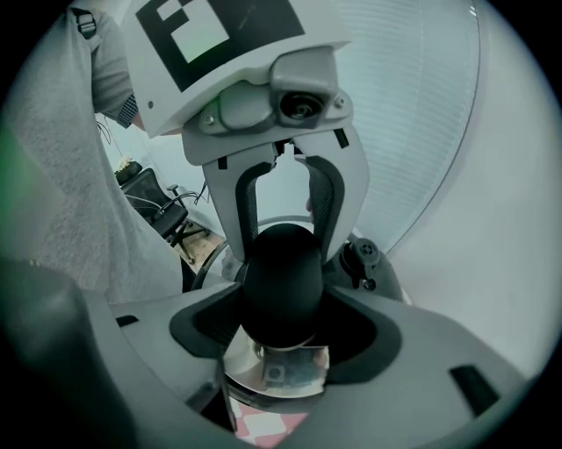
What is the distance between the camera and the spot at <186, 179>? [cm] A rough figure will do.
97 cm

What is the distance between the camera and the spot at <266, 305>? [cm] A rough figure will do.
7 cm

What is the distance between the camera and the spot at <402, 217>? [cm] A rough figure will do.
41 cm

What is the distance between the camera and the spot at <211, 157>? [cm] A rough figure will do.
9 cm

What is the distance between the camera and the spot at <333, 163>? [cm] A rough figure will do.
9 cm

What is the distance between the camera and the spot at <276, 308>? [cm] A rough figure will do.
7 cm

